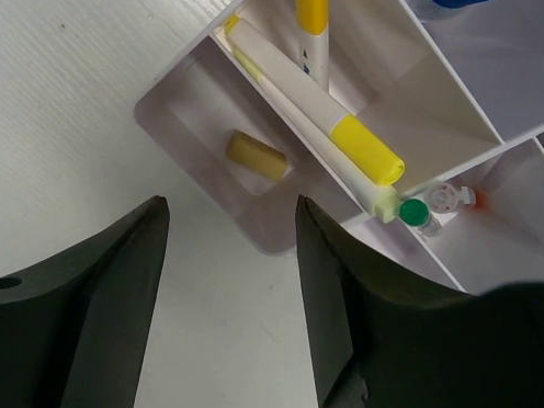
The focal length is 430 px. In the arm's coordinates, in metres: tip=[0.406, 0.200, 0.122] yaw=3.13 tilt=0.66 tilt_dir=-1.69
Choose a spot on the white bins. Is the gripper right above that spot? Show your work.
White bins: at (185, 72)
Going straight down, the gripper lands at: (224, 148)
Gap right in the image ~ -0.021 m
Gap up in the image ~ 0.042 m
Image right, in the arm's axes = (cos(yaw), sin(yaw)) = (cos(3.13), sin(3.13)) = (-1.000, 0.012)
Image up, in the arm's axes = (-sin(yaw), cos(yaw)) = (-0.012, -1.000)
Move = gap right * image right + gap up * image up = -0.021 * (-1.000, 0.012) + 0.042 * (-0.012, -1.000) = (0.020, -0.042) m
Goal = tip + move = (0.406, 0.200) + (0.020, -0.042) = (0.426, 0.158) m
Length of the move = sqrt(0.020**2 + (-0.042)**2) = 0.047 m
Lined up (within 0.02 m)? 0.047 >= 0.02, so no
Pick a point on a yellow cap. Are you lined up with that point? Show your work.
Yellow cap: at (369, 149)
Going straight down, the gripper lands at: (224, 148)
Gap right in the image ~ 0.052 m
Gap up in the image ~ 0.018 m
Image right, in the arm's axes = (cos(yaw), sin(yaw)) = (cos(3.13), sin(3.13)) = (-1.000, 0.012)
Image up, in the arm's axes = (-sin(yaw), cos(yaw)) = (-0.012, -1.000)
Move = gap right * image right + gap up * image up = 0.052 * (-1.000, 0.012) + 0.018 * (-0.012, -1.000) = (-0.052, -0.017) m
Goal = tip + move = (0.406, 0.200) + (-0.052, -0.017) = (0.354, 0.183) m
Length of the move = sqrt((-0.052)**2 + (-0.017)**2) = 0.055 m
Lined up (within 0.02 m)? 0.055 >= 0.02, so no
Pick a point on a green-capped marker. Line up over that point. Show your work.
Green-capped marker: at (414, 211)
Going straight down, the gripper lands at: (224, 148)
Gap right in the image ~ 0.063 m
Gap up in the image ~ -0.001 m
Image right, in the arm's axes = (cos(yaw), sin(yaw)) = (cos(3.13), sin(3.13)) = (-1.000, 0.012)
Image up, in the arm's axes = (-sin(yaw), cos(yaw)) = (-0.012, -1.000)
Move = gap right * image right + gap up * image up = 0.063 * (-1.000, 0.012) + (-0.001) * (-0.012, -1.000) = (-0.063, 0.002) m
Goal = tip + move = (0.406, 0.200) + (-0.063, 0.002) = (0.343, 0.202) m
Length of the move = sqrt((-0.063)**2 + 0.002**2) = 0.063 m
Lined up already (within 0.02 m)? 0.063 >= 0.02, so no
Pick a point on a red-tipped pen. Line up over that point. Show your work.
Red-tipped pen: at (460, 199)
Going straight down, the gripper lands at: (224, 148)
Gap right in the image ~ 0.141 m
Gap up in the image ~ -0.030 m
Image right, in the arm's axes = (cos(yaw), sin(yaw)) = (cos(3.13), sin(3.13)) = (-1.000, 0.012)
Image up, in the arm's axes = (-sin(yaw), cos(yaw)) = (-0.012, -1.000)
Move = gap right * image right + gap up * image up = 0.141 * (-1.000, 0.012) + (-0.030) * (-0.012, -1.000) = (-0.141, 0.032) m
Goal = tip + move = (0.406, 0.200) + (-0.141, 0.032) = (0.265, 0.232) m
Length of the move = sqrt((-0.141)**2 + 0.032**2) = 0.145 m
Lined up already (within 0.02 m)? 0.145 >= 0.02, so no
